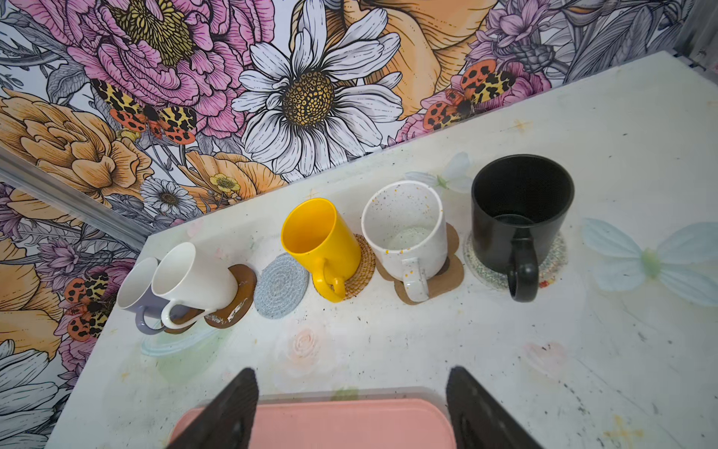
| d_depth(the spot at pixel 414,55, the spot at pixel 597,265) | 12.1 centimetres. |
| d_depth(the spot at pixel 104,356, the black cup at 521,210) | 22.8 centimetres. |
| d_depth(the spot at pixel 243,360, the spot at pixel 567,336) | 13.3 centimetres. |
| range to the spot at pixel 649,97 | 33.7 centimetres. |
